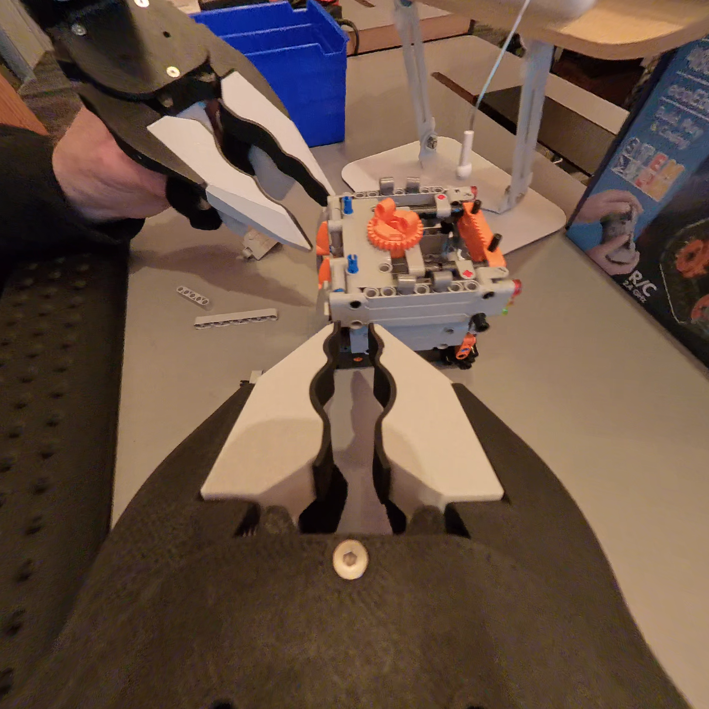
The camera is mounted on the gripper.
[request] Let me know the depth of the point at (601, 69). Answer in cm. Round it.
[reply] Approximately 166 cm
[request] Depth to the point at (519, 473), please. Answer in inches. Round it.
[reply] Approximately 3 in
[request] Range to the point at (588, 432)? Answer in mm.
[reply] Approximately 197 mm
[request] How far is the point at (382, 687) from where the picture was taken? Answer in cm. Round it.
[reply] Approximately 4 cm
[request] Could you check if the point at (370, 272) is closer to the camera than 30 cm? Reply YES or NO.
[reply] YES
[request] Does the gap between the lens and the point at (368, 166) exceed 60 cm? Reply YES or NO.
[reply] NO
